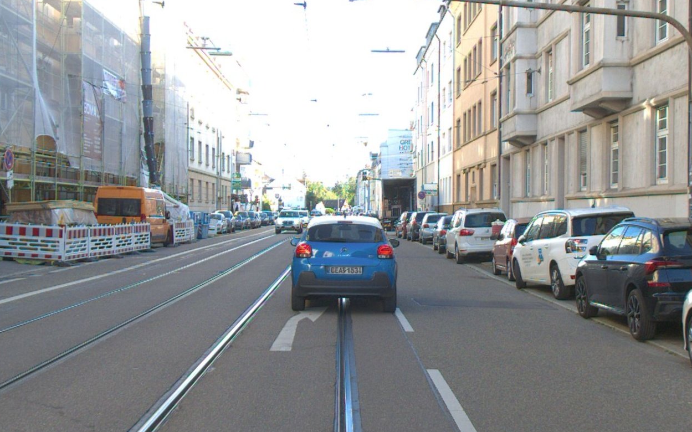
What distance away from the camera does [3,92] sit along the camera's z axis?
1084 inches

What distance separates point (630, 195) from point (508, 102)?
14.7 metres

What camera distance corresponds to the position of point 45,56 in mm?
35948

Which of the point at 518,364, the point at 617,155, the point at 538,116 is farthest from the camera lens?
the point at 538,116

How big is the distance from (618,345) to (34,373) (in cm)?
690

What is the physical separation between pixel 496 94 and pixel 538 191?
33.8 ft

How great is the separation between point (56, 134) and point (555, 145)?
18155 mm

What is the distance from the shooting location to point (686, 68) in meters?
20.2

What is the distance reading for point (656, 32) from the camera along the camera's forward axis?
73.3ft

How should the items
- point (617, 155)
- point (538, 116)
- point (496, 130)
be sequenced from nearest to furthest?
point (617, 155) < point (538, 116) < point (496, 130)

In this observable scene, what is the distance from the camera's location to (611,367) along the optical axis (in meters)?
9.38

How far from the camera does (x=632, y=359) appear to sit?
10115mm

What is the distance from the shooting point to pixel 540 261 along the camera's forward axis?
59.8ft

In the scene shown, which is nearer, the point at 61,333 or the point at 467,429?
the point at 467,429

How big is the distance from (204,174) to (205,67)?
29.9ft

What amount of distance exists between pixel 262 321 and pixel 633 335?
206 inches

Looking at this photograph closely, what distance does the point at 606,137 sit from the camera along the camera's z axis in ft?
86.1

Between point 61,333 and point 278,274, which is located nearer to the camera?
point 61,333

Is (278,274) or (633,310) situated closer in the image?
(633,310)

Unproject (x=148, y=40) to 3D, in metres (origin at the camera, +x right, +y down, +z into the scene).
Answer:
(-10.08, -8.58, 45.92)

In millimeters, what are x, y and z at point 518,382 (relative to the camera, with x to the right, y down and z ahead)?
(1628, 1501, 8417)

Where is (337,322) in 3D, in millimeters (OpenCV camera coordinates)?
(-129, 1471, 13058)

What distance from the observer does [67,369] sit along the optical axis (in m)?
9.00
